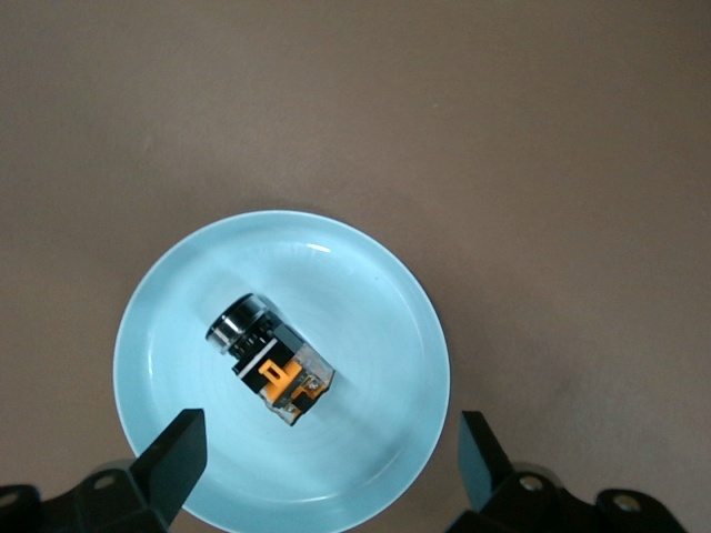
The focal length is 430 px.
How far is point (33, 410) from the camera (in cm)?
26.0
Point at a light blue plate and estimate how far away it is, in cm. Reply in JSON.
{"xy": [322, 474], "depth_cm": 25.2}
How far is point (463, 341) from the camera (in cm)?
25.2
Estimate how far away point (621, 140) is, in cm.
24.3
